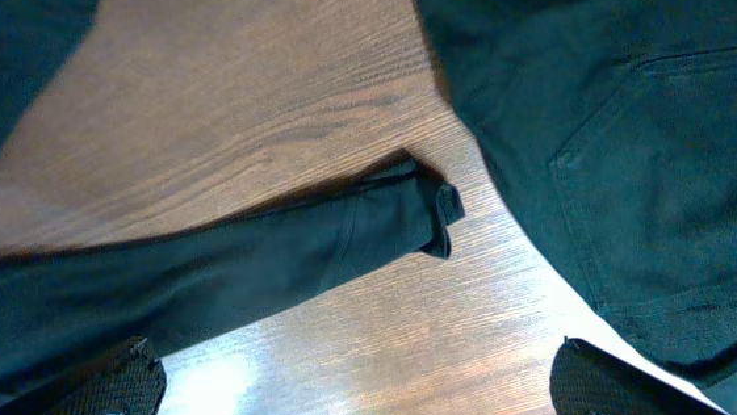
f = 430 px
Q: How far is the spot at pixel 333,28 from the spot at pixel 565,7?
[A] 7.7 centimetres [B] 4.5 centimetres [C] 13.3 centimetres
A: [C]
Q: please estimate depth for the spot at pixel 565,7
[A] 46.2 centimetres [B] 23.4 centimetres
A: [B]
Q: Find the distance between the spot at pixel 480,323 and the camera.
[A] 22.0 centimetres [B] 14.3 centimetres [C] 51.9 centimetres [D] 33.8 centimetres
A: [D]
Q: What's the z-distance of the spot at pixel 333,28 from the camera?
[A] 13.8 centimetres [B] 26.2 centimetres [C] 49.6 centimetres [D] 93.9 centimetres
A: [B]
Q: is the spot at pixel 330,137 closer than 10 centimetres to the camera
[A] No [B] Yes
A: [A]
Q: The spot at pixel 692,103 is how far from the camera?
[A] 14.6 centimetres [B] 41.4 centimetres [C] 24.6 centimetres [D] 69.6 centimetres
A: [C]
